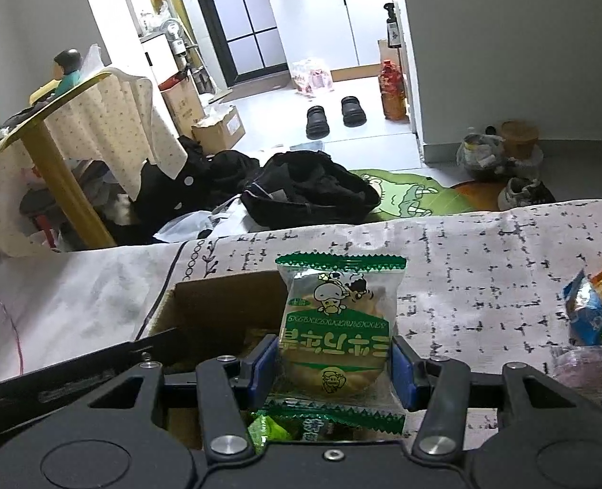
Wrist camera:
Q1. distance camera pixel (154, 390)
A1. I'd estimate 7.5 cm.

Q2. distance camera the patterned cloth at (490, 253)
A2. I'd estimate 30.8 cm.

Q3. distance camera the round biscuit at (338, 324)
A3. I'd estimate 13.3 cm.

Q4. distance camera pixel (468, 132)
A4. I'd estimate 116.1 cm.

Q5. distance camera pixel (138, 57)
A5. I'd estimate 134.4 cm.

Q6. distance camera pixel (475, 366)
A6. I'd estimate 23.9 cm.

